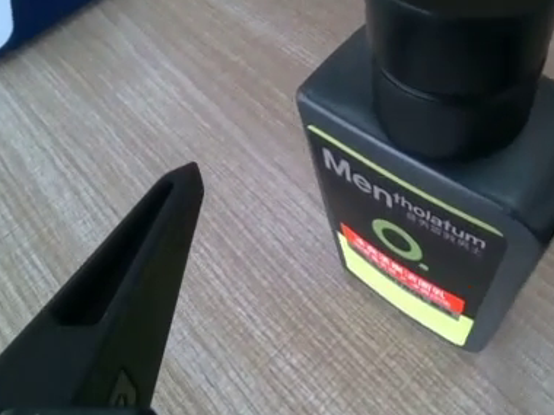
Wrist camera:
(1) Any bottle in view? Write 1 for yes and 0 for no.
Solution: 1
